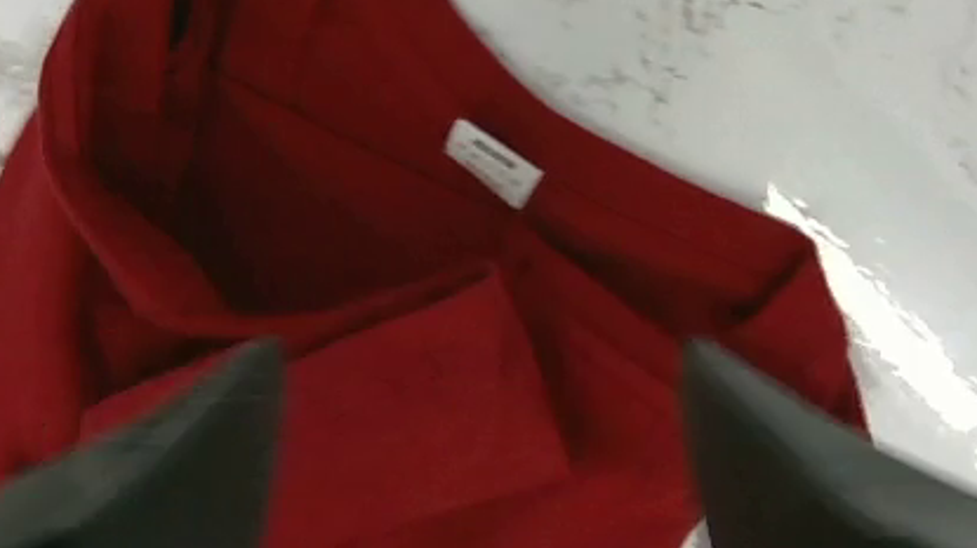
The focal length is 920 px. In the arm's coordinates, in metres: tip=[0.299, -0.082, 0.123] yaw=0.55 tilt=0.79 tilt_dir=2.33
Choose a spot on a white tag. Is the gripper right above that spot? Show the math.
White tag: pixel (512, 177)
Where the gripper would land: (560, 274)
Offset right in the picture ~ -0.013 m
Offset up in the picture ~ 0.026 m
Picture right, in the arm's axes = (cos(yaw), sin(yaw)) = (cos(0.55), sin(0.55)) = (0.853, 0.523)
Picture up, in the arm's axes = (-sin(yaw), cos(yaw)) = (-0.523, 0.853)
Move = offset right * picture right + offset up * picture up = -0.013 * (0.853, 0.523) + 0.026 * (-0.523, 0.853) = (-0.025, 0.015) m
Target = tip + move = (0.299, -0.082) + (-0.025, 0.015) = (0.274, -0.067) m
Length of the move = sqrt((-0.025)**2 + 0.015**2) = 0.029 m
Lined up (within 0.02 m)? 0.029 >= 0.02, so no
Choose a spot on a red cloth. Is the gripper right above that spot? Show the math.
Red cloth: pixel (229, 175)
Where the gripper would land: (560, 274)
Offset right in the picture ~ -0.097 m
Offset up in the picture ~ 0.027 m
Picture right, in the arm's axes = (cos(yaw), sin(yaw)) = (cos(0.55), sin(0.55)) = (0.853, 0.523)
Picture up, in the arm's axes = (-sin(yaw), cos(yaw)) = (-0.523, 0.853)
Move = offset right * picture right + offset up * picture up = -0.097 * (0.853, 0.523) + 0.027 * (-0.523, 0.853) = (-0.097, -0.028) m
Target = tip + move = (0.299, -0.082) + (-0.097, -0.028) = (0.202, -0.110) m
Length of the move = sqrt((-0.097)**2 + (-0.028)**2) = 0.101 m
Lined up (within 0.02 m)? 0.101 >= 0.02, so no
